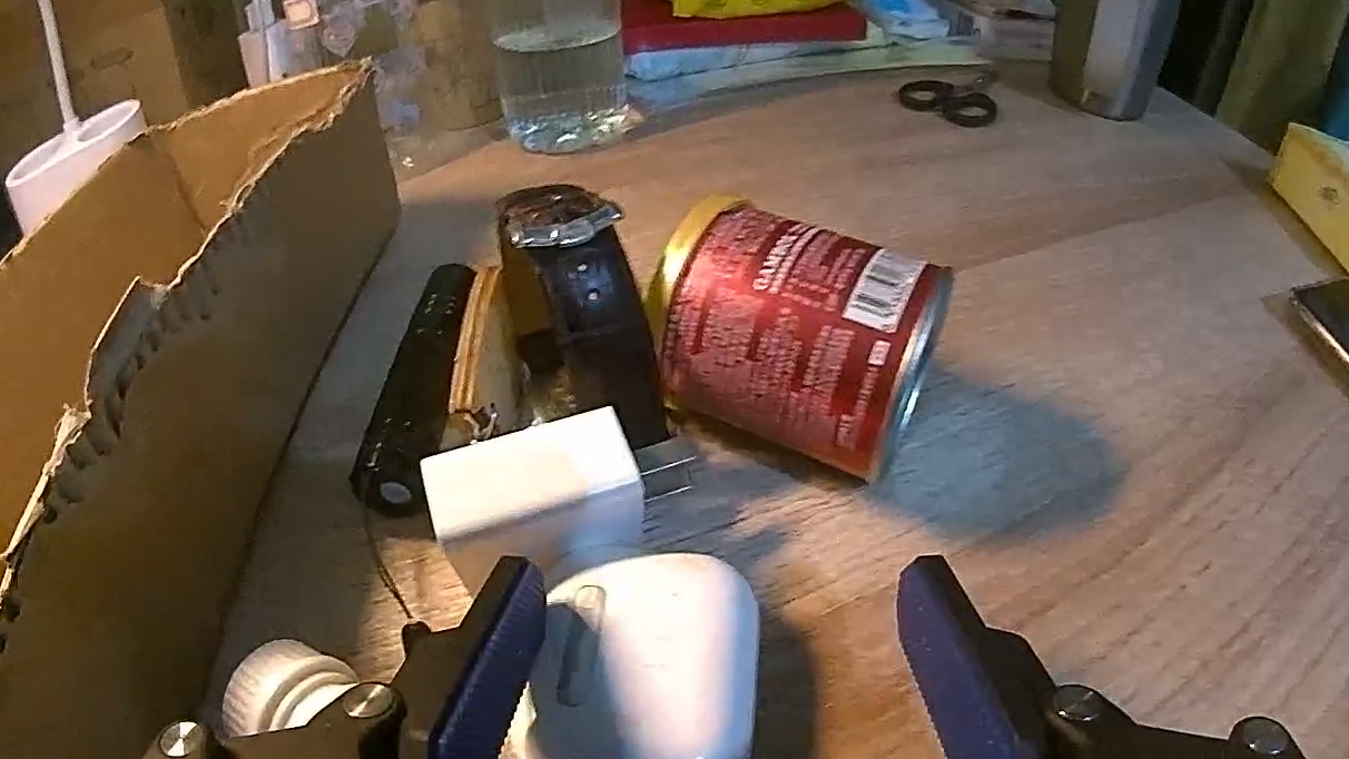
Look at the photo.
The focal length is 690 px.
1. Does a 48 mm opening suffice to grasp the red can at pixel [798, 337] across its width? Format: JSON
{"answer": false}
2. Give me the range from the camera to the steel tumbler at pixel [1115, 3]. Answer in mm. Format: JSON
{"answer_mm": 304}
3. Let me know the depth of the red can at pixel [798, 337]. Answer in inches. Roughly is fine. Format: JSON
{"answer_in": 6}
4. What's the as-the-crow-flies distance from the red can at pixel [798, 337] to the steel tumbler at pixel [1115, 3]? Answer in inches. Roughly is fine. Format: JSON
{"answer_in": 13}
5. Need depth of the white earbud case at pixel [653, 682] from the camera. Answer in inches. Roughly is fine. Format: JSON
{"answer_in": 4}
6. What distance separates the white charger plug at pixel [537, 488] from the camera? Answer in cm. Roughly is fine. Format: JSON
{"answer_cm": 13}
